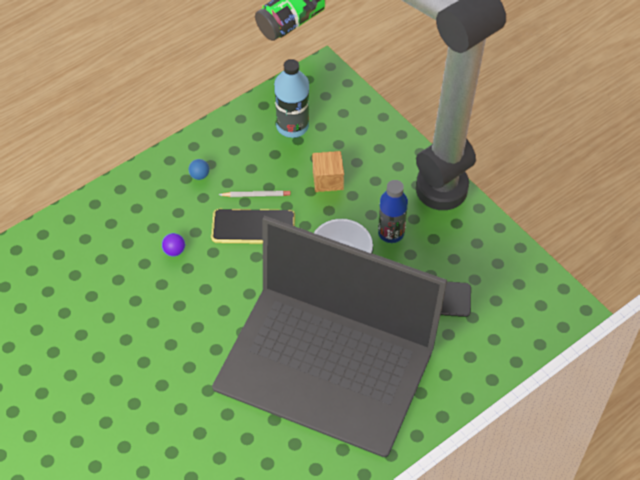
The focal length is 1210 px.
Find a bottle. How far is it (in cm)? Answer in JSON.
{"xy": [292, 100], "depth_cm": 230.1}
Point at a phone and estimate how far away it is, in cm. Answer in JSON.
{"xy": [245, 224], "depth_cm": 226.4}
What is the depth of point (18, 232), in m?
2.263
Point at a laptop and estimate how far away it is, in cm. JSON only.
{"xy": [334, 338], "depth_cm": 212.2}
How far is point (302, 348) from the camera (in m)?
2.111
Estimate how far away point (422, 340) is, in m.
2.095
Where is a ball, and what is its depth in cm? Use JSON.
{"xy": [199, 169], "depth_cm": 230.2}
